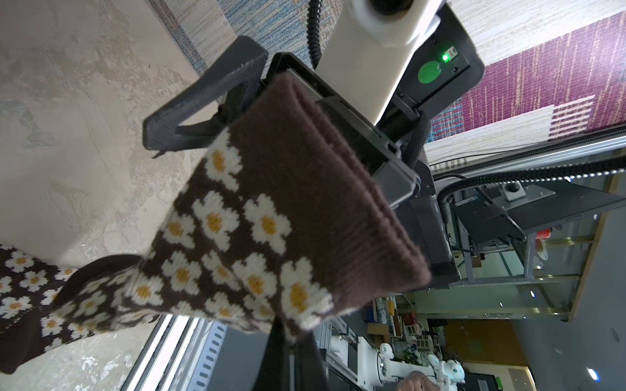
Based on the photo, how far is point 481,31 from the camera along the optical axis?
0.47 meters

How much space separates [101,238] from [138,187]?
0.08m

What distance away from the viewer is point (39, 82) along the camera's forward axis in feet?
0.84

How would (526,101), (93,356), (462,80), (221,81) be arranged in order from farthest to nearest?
1. (526,101)
2. (93,356)
3. (462,80)
4. (221,81)

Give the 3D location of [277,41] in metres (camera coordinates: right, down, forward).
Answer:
(-0.079, -0.313, 0.484)

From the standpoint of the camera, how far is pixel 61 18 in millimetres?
288

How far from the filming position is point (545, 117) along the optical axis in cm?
60.4

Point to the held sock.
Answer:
(266, 223)

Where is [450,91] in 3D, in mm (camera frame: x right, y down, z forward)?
(105, -75, 181)

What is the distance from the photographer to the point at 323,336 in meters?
0.72

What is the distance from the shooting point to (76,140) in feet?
0.91

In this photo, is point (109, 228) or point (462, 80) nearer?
point (462, 80)

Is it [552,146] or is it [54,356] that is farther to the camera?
[552,146]

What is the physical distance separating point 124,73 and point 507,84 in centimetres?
78.3

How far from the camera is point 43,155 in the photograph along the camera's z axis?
0.807 feet

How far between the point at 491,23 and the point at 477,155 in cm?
33.6

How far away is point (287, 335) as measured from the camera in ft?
0.25

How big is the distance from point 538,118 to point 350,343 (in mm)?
875
